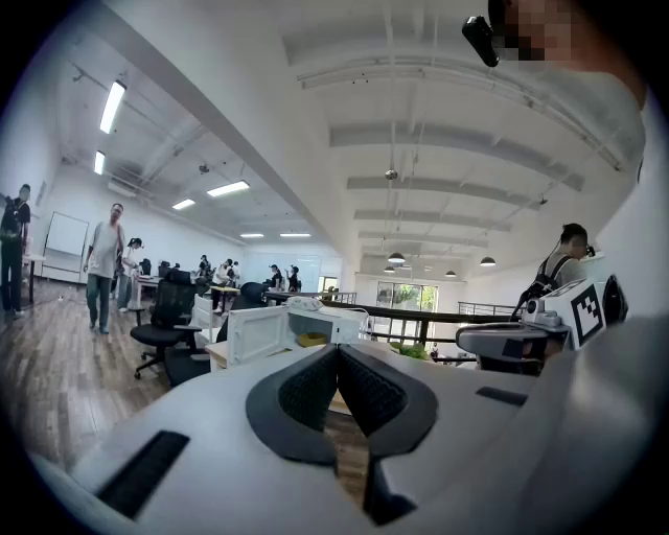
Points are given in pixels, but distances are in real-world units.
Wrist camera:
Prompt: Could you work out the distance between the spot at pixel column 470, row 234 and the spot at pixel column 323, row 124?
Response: 5.51 m

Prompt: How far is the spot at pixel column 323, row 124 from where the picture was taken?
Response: 2.06 m

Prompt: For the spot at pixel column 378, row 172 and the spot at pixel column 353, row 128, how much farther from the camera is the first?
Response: 1.04 m

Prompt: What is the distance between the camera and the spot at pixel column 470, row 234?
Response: 4.40 m

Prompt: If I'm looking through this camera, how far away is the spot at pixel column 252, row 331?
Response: 0.62 m

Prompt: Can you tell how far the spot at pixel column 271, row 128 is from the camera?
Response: 1.15 m

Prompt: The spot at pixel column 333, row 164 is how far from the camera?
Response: 2.82 m

